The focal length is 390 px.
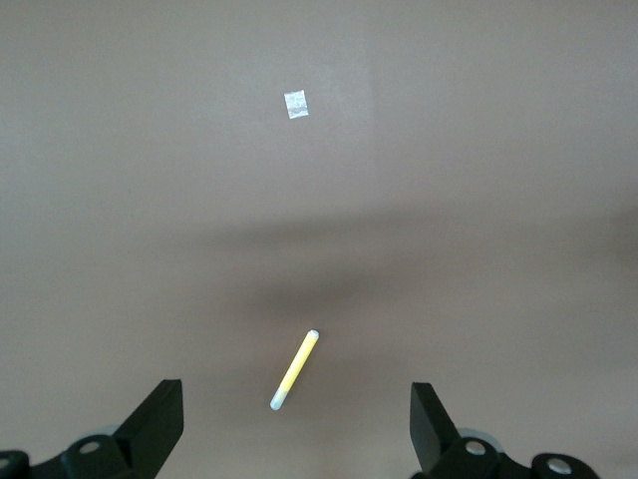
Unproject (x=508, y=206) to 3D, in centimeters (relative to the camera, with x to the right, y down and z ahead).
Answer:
(24.3, -4.9, 49.9)

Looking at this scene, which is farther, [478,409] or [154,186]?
[478,409]

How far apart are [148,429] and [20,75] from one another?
51.3 cm

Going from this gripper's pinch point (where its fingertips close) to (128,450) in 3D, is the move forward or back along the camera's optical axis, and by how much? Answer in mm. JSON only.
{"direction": "back", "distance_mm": 52}

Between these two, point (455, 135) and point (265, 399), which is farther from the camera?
point (265, 399)

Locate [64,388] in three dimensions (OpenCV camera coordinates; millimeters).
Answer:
(-371, 208, 551)

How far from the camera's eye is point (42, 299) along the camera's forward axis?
0.517m

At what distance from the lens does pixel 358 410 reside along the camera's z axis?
56.9 cm

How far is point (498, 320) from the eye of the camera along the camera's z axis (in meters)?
0.538

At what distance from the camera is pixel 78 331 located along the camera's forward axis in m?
0.530

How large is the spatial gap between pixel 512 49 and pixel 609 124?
15.7cm

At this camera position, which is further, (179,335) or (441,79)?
(179,335)

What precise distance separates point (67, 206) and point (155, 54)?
0.722ft

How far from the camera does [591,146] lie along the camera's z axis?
19.01 inches

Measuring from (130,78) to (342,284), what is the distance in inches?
14.33

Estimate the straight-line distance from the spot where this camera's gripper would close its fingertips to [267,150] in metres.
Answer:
0.365

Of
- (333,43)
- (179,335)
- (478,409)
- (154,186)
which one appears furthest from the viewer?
(478,409)

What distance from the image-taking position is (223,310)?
1.729ft

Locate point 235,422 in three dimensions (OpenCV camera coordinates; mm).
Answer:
(-128, 265, 570)

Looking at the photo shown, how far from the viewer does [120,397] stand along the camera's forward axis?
0.556 meters

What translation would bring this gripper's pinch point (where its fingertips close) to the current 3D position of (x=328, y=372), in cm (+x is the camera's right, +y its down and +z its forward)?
(1.9, 12.2, 38.8)

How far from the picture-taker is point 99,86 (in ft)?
1.493

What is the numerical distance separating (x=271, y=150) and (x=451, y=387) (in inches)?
16.53

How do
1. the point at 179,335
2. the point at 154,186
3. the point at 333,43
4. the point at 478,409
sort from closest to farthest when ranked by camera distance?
the point at 333,43 < the point at 154,186 < the point at 179,335 < the point at 478,409

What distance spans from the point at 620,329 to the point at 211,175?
60.4cm

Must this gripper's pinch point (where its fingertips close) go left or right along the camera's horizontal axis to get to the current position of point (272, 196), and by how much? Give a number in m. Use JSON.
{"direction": "left", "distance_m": 0.052}

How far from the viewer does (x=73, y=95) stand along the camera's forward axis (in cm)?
45.7
